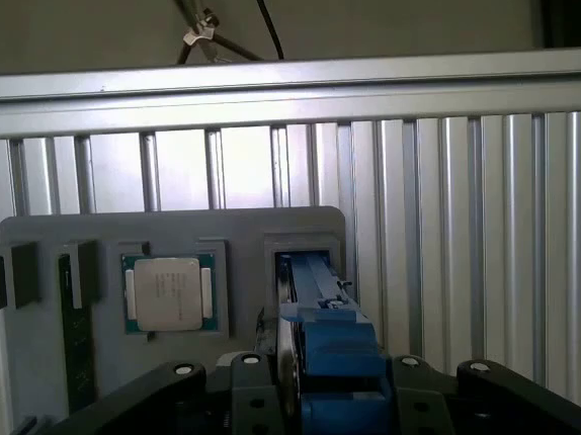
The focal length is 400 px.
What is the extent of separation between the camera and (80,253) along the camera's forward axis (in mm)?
211

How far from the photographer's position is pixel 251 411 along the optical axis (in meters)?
0.088

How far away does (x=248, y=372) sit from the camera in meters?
0.107

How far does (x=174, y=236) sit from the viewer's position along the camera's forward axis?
231 mm

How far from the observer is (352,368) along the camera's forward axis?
0.111 meters

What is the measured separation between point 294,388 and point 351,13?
43.00 inches

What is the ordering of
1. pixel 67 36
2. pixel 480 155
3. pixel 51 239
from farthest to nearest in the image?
pixel 67 36 → pixel 480 155 → pixel 51 239

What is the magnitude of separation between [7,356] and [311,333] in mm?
221

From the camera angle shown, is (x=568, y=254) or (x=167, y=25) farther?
(x=167, y=25)

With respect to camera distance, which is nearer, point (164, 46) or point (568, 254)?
point (568, 254)

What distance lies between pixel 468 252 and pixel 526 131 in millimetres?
84

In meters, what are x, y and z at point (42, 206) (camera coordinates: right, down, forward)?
(-0.150, -0.006, 0.236)

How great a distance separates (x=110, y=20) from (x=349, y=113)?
3.373 feet

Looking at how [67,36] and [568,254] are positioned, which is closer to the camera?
[568,254]

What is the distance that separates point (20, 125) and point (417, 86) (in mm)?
240

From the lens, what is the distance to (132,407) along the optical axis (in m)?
0.090

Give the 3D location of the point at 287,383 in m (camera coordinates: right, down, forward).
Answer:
(-0.001, 0.048, 0.115)

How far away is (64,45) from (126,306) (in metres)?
1.062

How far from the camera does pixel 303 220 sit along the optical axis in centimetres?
23.6

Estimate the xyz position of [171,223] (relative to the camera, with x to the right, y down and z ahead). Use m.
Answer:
(-0.069, 0.003, 0.231)

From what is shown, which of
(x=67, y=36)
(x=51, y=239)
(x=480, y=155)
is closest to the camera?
(x=51, y=239)

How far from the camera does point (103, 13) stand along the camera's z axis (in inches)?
40.00

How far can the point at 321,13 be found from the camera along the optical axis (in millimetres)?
1025
